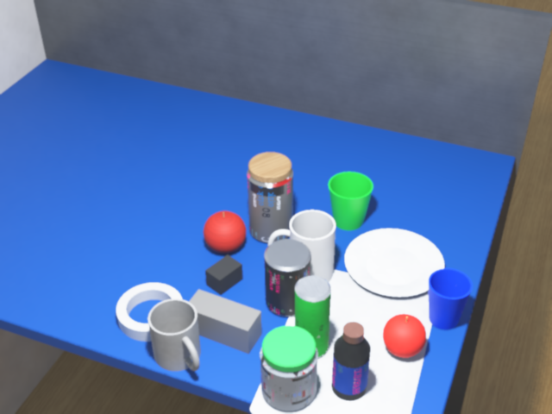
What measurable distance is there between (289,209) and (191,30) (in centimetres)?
57.2

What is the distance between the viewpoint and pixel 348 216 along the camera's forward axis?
1401mm

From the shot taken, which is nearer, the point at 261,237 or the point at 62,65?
the point at 261,237

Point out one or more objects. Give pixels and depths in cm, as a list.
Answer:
- jar (289, 368): 105.9 cm

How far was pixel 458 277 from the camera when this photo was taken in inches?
48.41

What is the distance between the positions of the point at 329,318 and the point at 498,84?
2.145 feet

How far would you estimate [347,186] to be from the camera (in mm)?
1441

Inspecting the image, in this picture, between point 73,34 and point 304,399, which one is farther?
point 73,34

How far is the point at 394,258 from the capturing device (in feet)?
4.470

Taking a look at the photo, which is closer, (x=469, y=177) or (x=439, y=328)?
(x=439, y=328)

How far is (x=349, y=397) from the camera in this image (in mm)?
1127

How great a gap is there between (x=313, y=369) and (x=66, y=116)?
94.0cm

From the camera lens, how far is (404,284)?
1.313 metres

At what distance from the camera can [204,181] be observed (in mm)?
1548

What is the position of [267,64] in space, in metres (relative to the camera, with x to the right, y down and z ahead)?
(-0.018, -0.313, 1.701)

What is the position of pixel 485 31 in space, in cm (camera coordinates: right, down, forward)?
(39.6, -33.2, 146.7)

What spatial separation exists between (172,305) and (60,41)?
96.8cm

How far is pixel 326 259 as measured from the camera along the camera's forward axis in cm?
128.0
